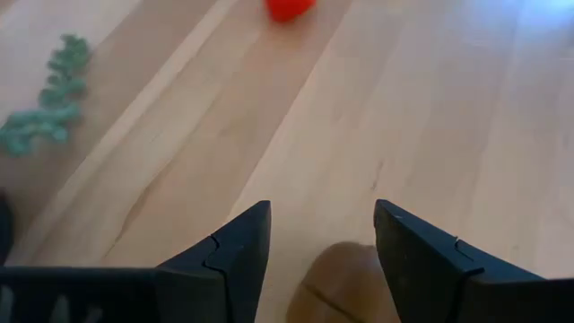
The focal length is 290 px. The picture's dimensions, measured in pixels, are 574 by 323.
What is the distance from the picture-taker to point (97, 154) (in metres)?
0.17

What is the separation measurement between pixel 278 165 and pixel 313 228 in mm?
46

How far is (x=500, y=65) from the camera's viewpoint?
9.72 inches

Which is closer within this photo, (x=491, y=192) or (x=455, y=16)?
(x=491, y=192)

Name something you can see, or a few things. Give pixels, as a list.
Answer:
- kiwi (345, 283)

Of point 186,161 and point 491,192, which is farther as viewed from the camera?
point 491,192

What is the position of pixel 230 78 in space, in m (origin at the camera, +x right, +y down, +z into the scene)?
(-0.042, -0.061, 0.206)

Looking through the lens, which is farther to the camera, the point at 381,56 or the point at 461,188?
the point at 381,56

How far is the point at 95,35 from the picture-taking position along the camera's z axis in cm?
20.4

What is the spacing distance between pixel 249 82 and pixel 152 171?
0.292 ft

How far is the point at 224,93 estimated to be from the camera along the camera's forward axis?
20.1cm

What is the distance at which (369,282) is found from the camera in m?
0.16

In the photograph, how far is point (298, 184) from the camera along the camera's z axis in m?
0.19

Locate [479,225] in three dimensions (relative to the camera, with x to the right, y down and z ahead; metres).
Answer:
(0.128, 0.041, 0.194)

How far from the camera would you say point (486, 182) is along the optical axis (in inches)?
8.11

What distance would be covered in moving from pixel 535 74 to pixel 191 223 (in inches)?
12.02

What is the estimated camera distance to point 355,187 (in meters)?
0.19

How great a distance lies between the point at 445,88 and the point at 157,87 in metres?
0.22
